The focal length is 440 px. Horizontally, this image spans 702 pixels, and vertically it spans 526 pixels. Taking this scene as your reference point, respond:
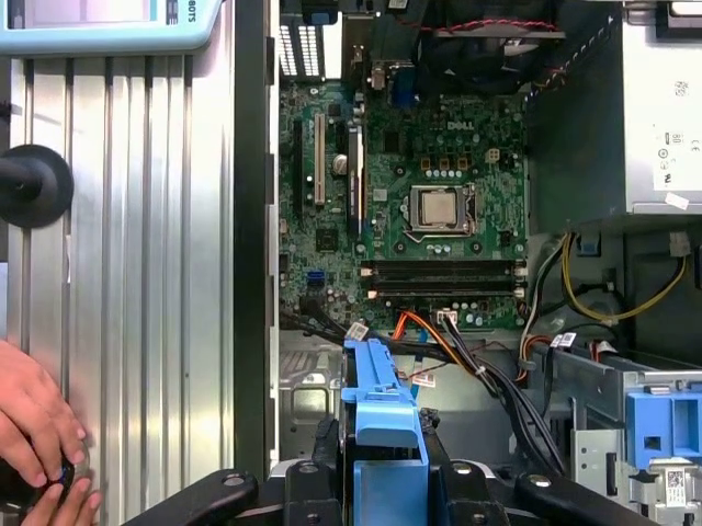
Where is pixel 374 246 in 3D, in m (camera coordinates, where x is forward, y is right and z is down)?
(0.423, 0.024, -0.022)

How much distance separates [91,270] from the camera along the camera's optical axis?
434 millimetres

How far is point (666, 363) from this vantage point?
1.114ft

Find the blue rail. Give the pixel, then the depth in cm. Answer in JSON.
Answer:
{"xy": [378, 407], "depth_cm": 13.1}

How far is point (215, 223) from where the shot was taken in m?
0.438

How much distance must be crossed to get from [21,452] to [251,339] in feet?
0.897

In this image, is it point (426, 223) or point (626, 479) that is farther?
point (426, 223)

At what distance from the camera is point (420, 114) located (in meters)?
0.430

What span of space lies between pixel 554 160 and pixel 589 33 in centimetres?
10.4

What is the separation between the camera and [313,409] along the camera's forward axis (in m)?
0.433

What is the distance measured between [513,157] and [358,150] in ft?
0.541

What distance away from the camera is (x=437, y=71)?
13.60 inches

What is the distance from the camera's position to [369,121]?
42.8cm

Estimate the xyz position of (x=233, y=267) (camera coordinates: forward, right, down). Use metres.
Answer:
(0.265, -0.071, -0.001)

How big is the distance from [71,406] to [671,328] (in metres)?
0.568

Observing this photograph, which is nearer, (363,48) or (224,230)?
(363,48)

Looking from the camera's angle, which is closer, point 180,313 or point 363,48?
point 363,48

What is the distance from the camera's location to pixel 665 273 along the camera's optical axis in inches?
15.10
